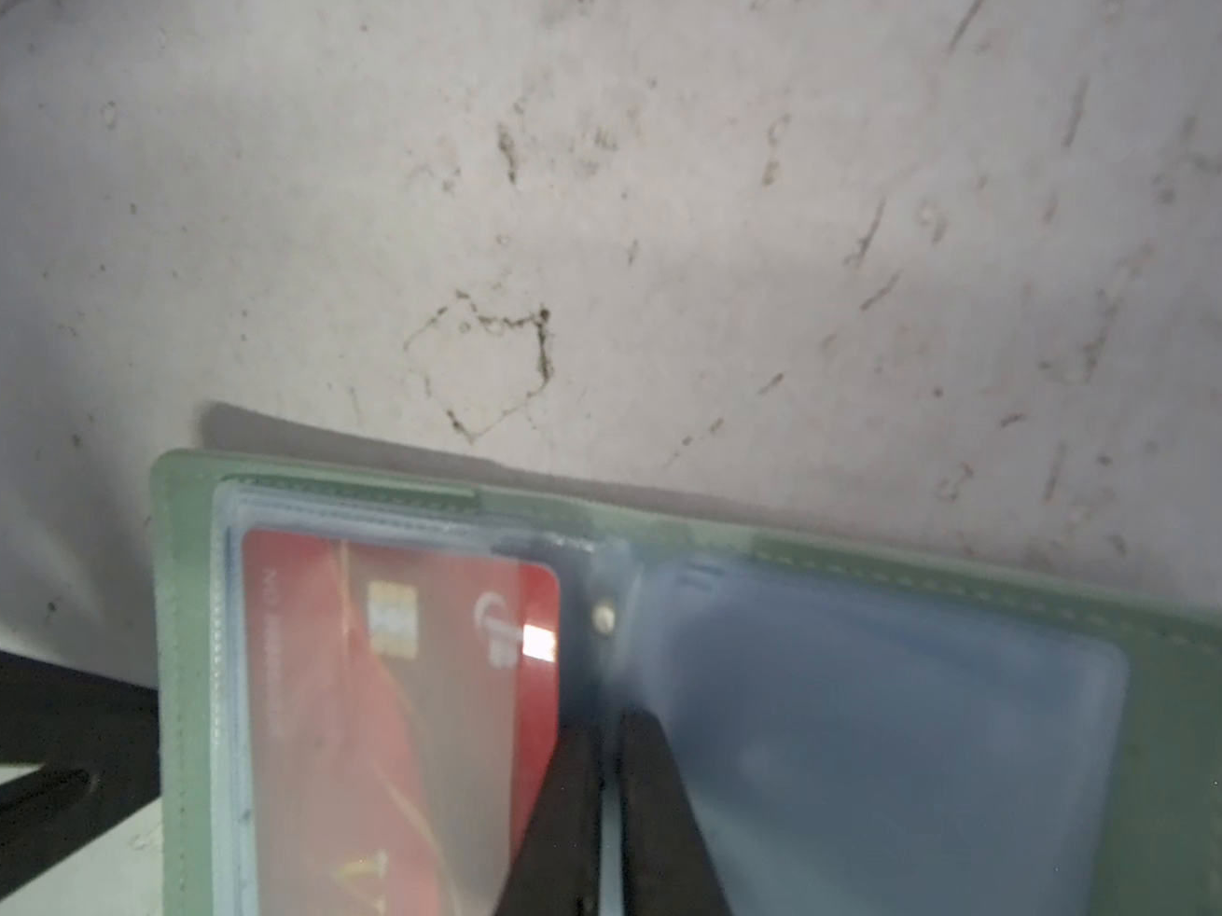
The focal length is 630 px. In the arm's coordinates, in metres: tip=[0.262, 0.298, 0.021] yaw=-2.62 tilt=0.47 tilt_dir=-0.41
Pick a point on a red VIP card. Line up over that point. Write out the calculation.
Red VIP card: at (398, 644)
Spot straight below the gripper: (616, 730)
Gap right in the picture: about -0.037 m
Gap up in the picture: about 0.011 m
Picture right, in the arm's axes = (cos(yaw), sin(yaw)) = (cos(-2.62), sin(-2.62)) = (-0.867, -0.498)
Picture up, in the arm's axes = (-sin(yaw), cos(yaw)) = (0.498, -0.867)
Move = gap right * picture right + gap up * picture up = -0.037 * (-0.867, -0.498) + 0.011 * (0.498, -0.867) = (0.038, 0.009) m
New position = tip + move = (0.262, 0.298) + (0.038, 0.009) = (0.300, 0.307) m
Length of the move = sqrt(0.038^2 + 0.009^2) = 0.039 m
Lined up already (within 0.02 m)? 0.039 >= 0.02, so no
